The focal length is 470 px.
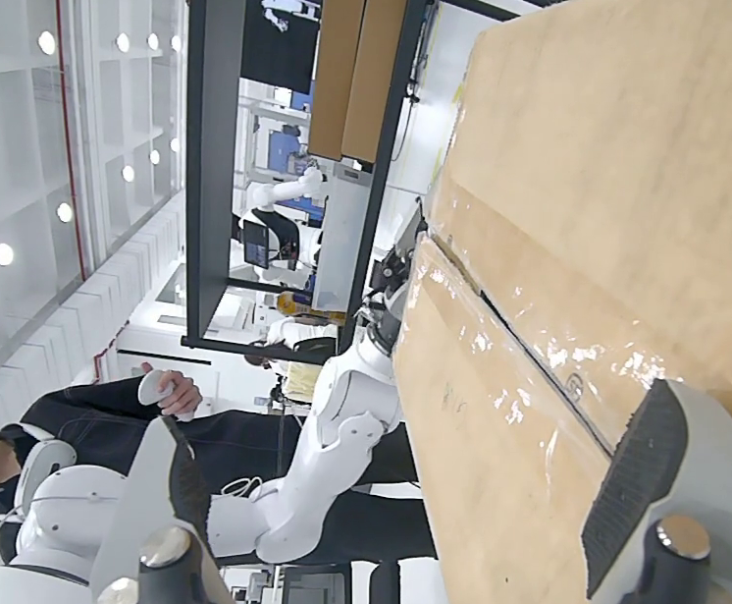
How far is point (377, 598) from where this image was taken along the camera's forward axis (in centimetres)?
108.5

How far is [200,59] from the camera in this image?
0.844 meters

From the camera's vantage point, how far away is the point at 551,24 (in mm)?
211

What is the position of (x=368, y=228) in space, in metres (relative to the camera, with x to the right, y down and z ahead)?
(0.001, -0.128, 0.938)

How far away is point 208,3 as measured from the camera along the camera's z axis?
824 mm

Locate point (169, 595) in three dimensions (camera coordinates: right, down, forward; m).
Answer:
(-0.029, 0.043, 0.067)

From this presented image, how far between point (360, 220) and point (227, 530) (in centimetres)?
60.5

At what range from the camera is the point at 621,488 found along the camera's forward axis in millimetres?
82

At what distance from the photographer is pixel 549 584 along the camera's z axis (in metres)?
0.139

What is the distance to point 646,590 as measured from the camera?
5.8 centimetres

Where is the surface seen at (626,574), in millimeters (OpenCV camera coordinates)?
(40, 43, 65)

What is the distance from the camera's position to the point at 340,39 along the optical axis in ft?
2.852

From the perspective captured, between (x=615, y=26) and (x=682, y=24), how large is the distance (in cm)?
3.7

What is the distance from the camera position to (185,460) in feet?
0.332
